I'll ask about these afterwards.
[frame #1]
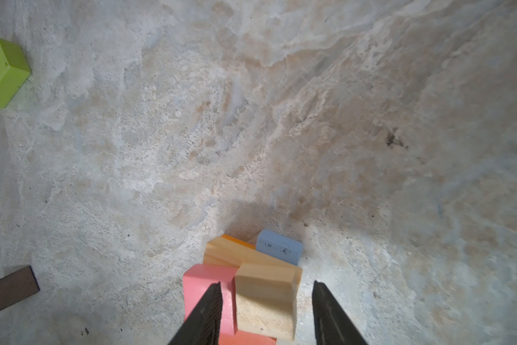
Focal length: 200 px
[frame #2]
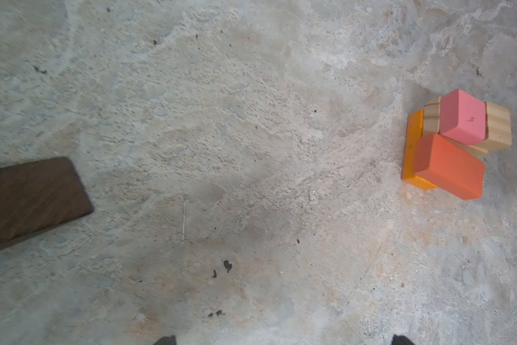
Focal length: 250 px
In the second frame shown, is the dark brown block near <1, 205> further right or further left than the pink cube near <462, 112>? Left.
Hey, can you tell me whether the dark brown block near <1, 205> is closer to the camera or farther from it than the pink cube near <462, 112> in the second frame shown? Closer.
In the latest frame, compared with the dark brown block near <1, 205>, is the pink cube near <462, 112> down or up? Up.
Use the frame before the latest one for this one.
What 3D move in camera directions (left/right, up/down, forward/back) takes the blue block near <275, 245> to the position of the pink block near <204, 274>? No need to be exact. Left: 40 millimeters, down: 11 millimeters and back: 15 millimeters.
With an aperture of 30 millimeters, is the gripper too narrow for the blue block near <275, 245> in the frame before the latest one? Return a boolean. False
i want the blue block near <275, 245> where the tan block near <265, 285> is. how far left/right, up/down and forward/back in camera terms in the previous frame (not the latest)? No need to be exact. Left: 6 millimeters, down: 10 millimeters and back: 27 millimeters.
